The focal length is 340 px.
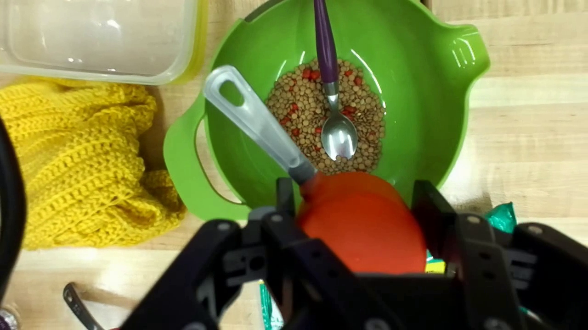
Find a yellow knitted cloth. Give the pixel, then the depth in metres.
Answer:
[87, 170], 0.280 metres

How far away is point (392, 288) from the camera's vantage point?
0.299ft

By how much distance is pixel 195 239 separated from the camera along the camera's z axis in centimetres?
11.0

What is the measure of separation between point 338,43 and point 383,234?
0.212 m

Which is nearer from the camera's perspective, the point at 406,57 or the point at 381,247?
the point at 381,247

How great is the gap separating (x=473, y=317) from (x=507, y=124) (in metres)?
0.297

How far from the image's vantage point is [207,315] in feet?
0.268

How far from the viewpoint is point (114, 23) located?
0.339 m

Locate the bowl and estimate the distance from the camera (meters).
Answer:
(422,92), 0.278 meters

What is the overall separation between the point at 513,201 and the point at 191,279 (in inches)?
12.83

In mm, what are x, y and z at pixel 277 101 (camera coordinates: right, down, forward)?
(-16, -60, 313)

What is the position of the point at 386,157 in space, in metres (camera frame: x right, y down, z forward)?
(0.085, -0.007, 0.310)

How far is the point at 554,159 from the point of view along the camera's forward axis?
0.311 m

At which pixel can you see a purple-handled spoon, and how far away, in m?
[326,46], 0.252 m

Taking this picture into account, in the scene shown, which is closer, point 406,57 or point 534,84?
point 406,57

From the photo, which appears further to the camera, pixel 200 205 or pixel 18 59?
pixel 18 59

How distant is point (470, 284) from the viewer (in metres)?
0.083

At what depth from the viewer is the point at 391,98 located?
1.004 ft

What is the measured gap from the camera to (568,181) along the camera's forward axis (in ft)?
1.022

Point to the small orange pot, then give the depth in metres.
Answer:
[363,229], 0.139 metres

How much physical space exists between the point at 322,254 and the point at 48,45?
1.291 feet
